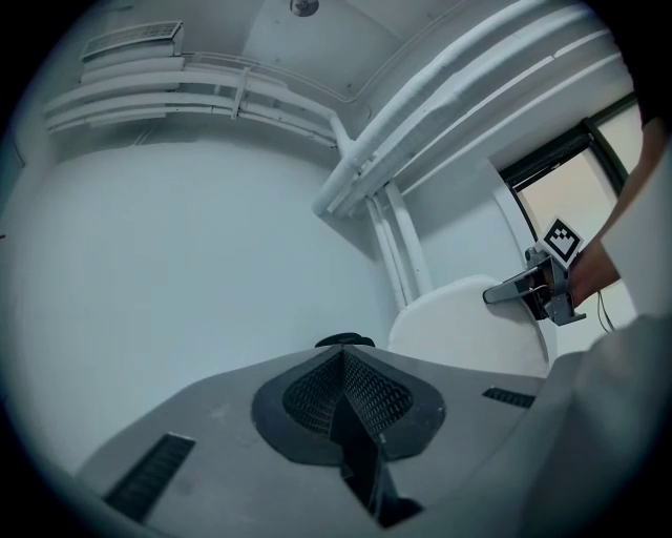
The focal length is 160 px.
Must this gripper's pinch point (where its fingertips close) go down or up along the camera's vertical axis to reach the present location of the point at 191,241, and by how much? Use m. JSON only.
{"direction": "up", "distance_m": 0.202}

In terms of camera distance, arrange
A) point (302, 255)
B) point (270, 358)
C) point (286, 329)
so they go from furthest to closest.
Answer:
point (302, 255) > point (286, 329) > point (270, 358)

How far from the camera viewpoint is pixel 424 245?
1046mm

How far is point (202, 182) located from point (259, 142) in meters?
0.709

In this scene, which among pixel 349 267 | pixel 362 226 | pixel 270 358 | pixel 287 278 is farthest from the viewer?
pixel 362 226

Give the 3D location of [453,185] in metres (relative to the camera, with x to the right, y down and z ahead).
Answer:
(0.740, -0.544, 0.834)

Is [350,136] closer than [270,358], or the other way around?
[270,358]

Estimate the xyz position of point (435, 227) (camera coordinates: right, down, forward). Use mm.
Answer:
(655, -284, 972)

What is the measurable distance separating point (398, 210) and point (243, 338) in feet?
3.799

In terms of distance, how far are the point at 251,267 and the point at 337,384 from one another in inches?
34.50

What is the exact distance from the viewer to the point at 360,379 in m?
0.083

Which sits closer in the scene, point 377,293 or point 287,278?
point 287,278

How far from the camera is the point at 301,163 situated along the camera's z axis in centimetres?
132.1

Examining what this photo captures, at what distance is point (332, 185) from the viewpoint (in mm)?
998

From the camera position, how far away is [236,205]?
86.9 cm

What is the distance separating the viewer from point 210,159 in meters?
0.830

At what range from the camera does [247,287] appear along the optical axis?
772mm

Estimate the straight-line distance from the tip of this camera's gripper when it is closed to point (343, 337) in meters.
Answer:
0.806

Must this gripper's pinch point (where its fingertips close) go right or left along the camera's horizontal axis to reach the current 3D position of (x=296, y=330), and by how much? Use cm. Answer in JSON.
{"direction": "left", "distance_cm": 24.7}

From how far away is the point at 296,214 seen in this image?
110.6cm

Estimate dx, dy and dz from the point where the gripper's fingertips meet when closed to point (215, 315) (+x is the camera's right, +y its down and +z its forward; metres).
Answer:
(-0.605, 0.173, 0.530)

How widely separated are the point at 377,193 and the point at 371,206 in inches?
4.12

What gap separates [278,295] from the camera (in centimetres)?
85.5

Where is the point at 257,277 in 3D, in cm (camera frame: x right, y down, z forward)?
(-44.9, 5.0, 82.0)

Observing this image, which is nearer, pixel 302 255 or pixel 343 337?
pixel 343 337

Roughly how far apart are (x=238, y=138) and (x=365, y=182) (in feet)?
3.903

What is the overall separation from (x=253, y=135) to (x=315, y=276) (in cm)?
144.8
